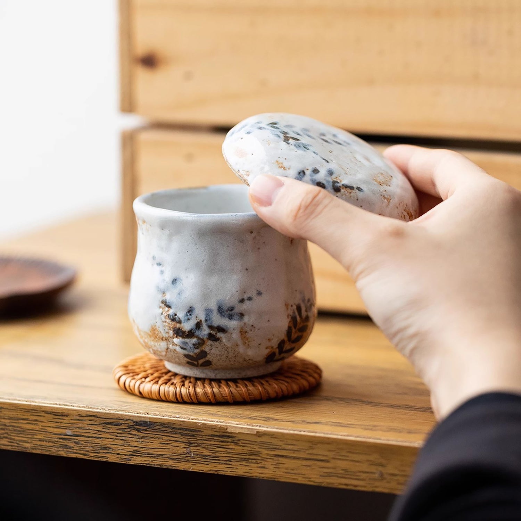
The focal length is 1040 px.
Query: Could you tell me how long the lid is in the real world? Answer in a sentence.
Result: The actual length of the lid is close to 8.6 centimetres.
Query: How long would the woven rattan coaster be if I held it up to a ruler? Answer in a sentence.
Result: The span of the woven rattan coaster along its longest direction is 9.5 centimetres.
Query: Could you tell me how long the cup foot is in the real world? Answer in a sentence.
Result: At full length, the cup foot measures close to 5.2 centimetres.
